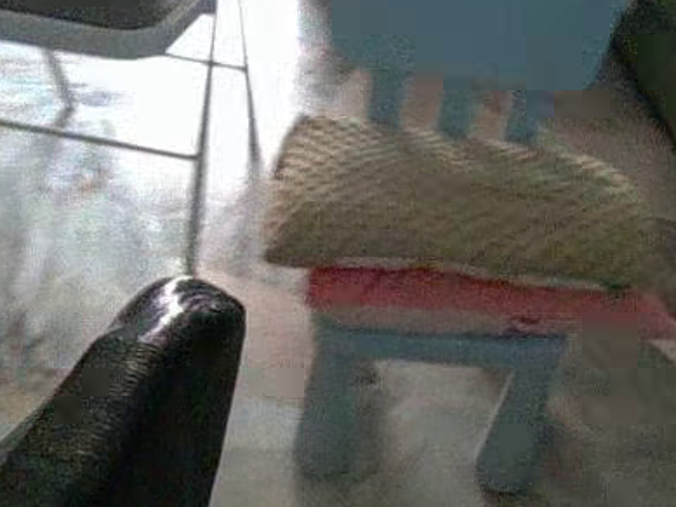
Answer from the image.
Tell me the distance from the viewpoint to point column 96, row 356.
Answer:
Somewhere near 7.9cm.
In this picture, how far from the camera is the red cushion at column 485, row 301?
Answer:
About 72.4cm.
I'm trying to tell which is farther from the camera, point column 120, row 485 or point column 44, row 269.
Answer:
I think point column 44, row 269.
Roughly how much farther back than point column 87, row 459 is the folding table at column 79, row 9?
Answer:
by 93.9cm
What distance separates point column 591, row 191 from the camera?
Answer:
Looks like 78.2cm.
